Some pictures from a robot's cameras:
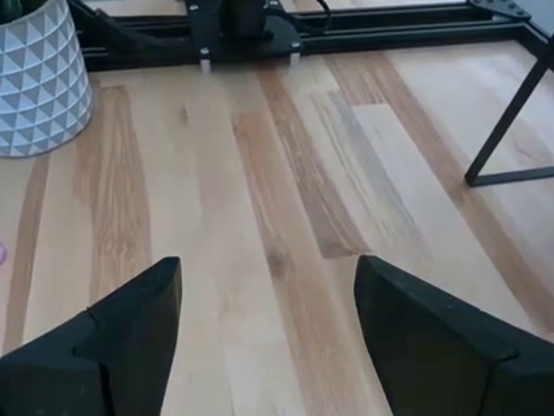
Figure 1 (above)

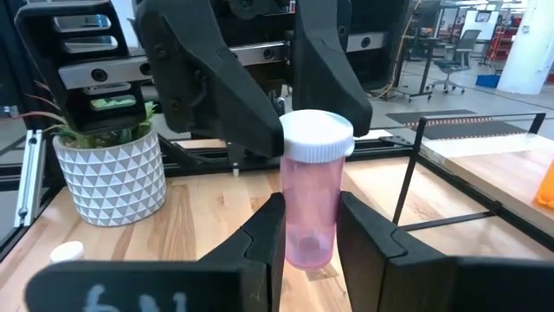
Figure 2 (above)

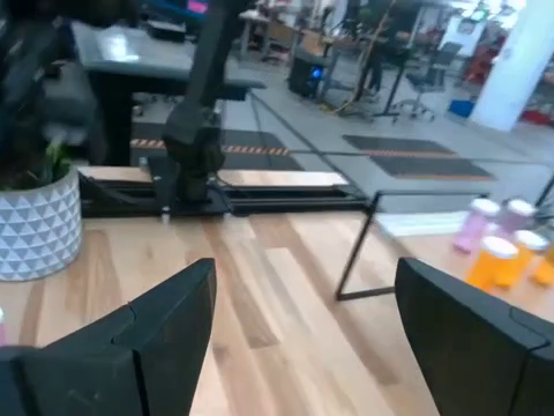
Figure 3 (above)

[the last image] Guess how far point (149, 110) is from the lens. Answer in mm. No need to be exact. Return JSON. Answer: {"result_mm": 3403}
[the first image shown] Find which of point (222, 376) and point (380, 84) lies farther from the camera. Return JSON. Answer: {"result": "point (380, 84)"}
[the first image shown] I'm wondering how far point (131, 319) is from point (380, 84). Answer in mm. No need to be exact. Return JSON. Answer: {"result_mm": 488}
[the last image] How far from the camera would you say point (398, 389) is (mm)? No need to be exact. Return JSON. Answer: {"result_mm": 437}
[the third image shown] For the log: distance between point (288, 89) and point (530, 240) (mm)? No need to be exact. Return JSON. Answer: {"result_mm": 5110}
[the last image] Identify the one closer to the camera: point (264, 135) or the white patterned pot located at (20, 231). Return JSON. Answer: {"result": "white patterned pot located at (20, 231)"}
